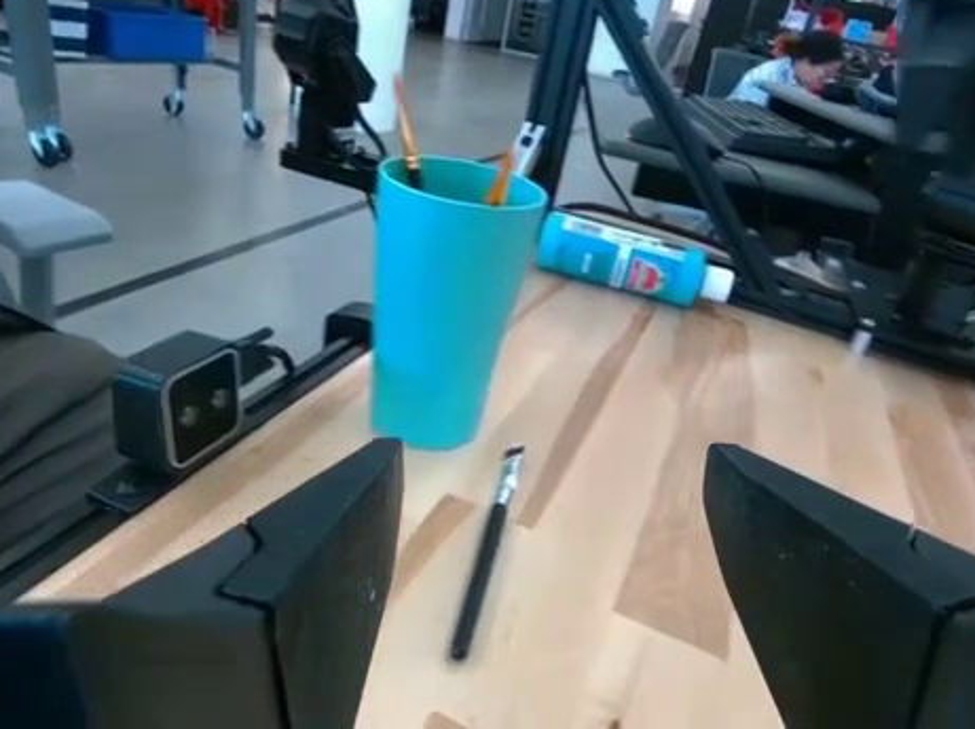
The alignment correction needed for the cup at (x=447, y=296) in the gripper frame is 3 centimeters left and 3 centimeters down.
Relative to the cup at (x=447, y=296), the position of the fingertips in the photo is lower.
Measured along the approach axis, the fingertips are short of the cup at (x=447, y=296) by 19 centimeters.
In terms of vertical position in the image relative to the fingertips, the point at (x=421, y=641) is further down.
